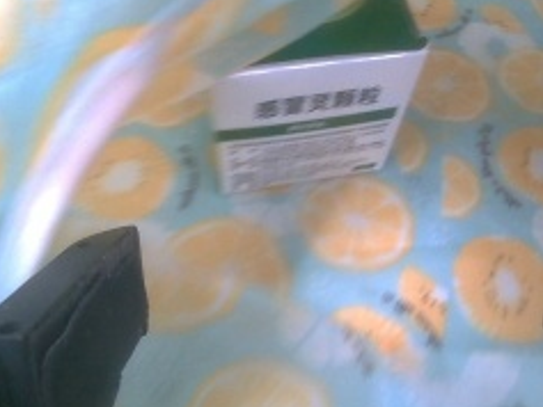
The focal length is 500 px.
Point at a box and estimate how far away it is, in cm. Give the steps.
Position in the image: (310, 110)
Edges: (219, 174), (426, 46)
Size in the image = √((426 − 219)² + (174 − 46)²) = 243 px
Real size ≈ 9.2 cm
Distance = focal length × real size / size in the image = 500 × 9.2 / 243 = 18.9 cm
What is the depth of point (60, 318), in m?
0.066
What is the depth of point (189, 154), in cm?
22.9
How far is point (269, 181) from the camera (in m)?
0.218
